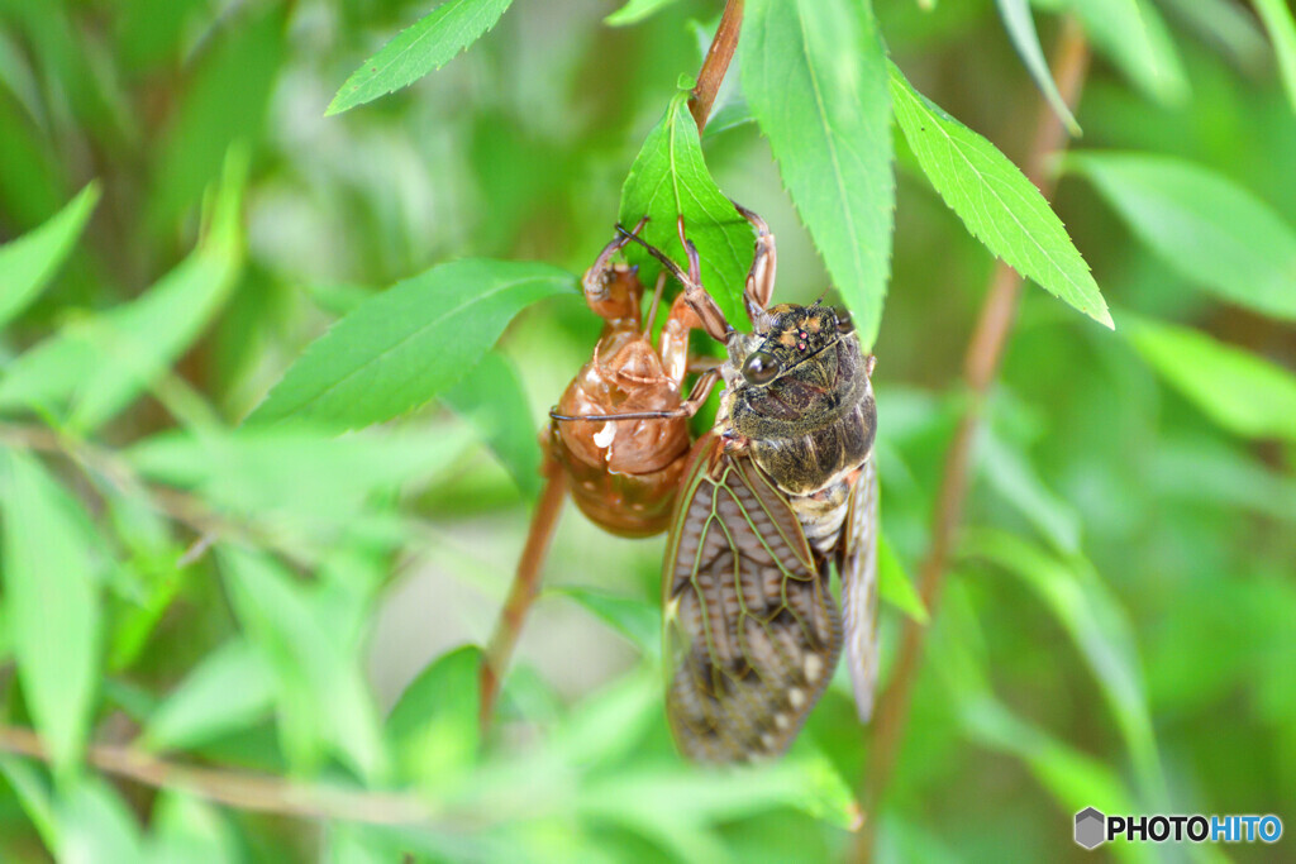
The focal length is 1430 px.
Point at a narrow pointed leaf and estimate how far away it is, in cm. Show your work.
Position in the image: (409, 342)
Endpoints: (251, 423), (553, 267)
Size in pixels = √((553 - 251)² + (423 - 267)²) = 340 px
Real size ≈ 4.1 cm
Distance = focal length · real size / size in pixels = 1430 · 4.1 / 340 = 17.2 cm
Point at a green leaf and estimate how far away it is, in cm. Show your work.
Position in the image: (294, 468)
Endpoints: (139, 471), (452, 463)
Size in pixels = √((452 - 139)² + (471 - 463)²) = 313 px
Real size ≈ 3.9 cm
Distance = focal length · real size / size in pixels = 1430 · 3.9 / 313 = 17.8 cm
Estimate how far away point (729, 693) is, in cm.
20.5
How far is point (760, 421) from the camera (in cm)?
18.3
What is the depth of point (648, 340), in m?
0.182
